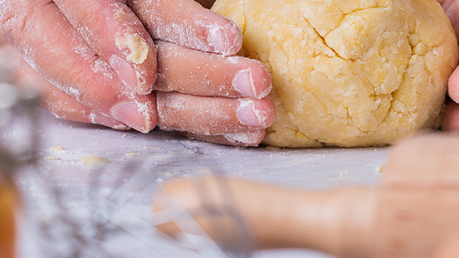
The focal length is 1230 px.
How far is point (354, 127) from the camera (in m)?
0.641
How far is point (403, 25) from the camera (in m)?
0.645
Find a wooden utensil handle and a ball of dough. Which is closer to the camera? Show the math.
Wooden utensil handle: pixel (274, 214), depth ≈ 41.6 cm
Ball of dough: pixel (343, 46), depth ≈ 62.7 cm
Depths: 41.6 < 62.7
Closer to the camera: wooden utensil handle
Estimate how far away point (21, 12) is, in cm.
63.6
